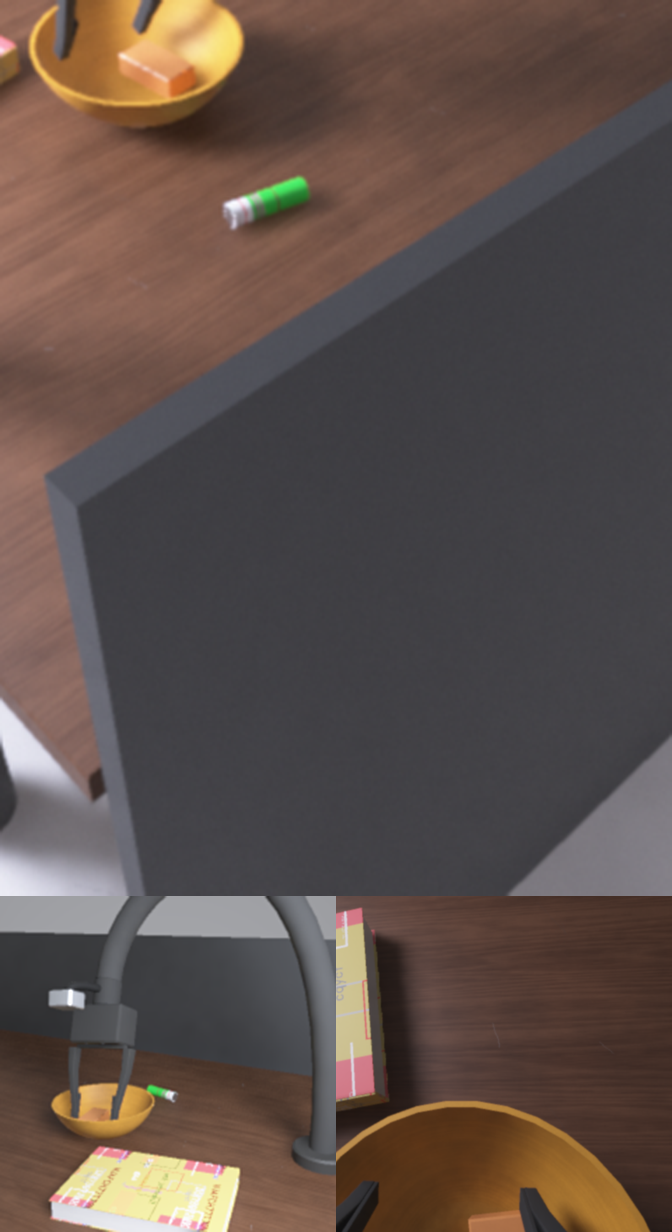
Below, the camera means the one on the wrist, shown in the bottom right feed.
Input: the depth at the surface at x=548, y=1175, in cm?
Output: The depth is 18.0 cm.
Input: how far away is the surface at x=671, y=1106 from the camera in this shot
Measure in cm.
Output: Depth: 21.4 cm.
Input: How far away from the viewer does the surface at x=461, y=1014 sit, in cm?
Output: Around 23.4 cm.
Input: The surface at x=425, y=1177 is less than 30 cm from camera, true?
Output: yes
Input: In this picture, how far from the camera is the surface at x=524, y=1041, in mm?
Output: Roughly 228 mm from the viewpoint.
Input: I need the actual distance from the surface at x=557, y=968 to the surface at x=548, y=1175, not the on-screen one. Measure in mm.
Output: Close to 141 mm.
